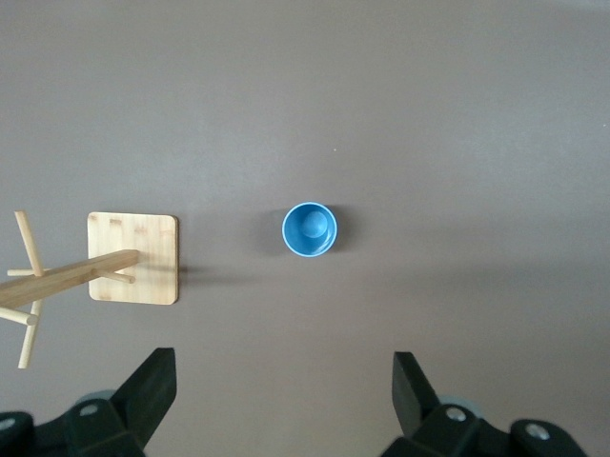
**Question:** Please tell me the depth of the point at x=79, y=155 as seen from the camera.
[A] 122.4 centimetres [B] 64.7 centimetres
**Answer:** B

**Question:** What's the distance from my viewpoint to the point at x=533, y=320?
[A] 111.9 centimetres [B] 63.0 centimetres
**Answer:** B

**Question:** For this image, determine the depth of the point at x=319, y=59.
[A] 38.0 centimetres [B] 60.5 centimetres
**Answer:** B

